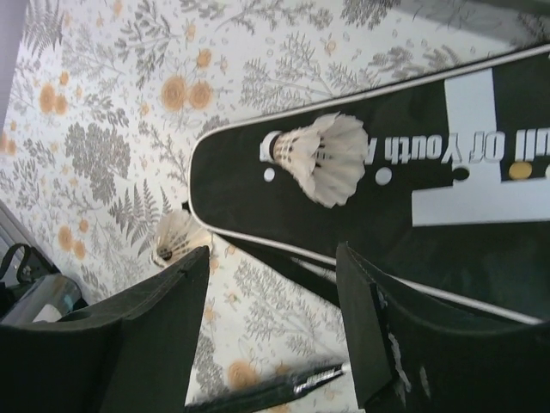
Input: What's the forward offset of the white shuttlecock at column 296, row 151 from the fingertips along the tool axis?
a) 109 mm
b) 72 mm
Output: a
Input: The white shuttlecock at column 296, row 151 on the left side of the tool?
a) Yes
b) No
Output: b
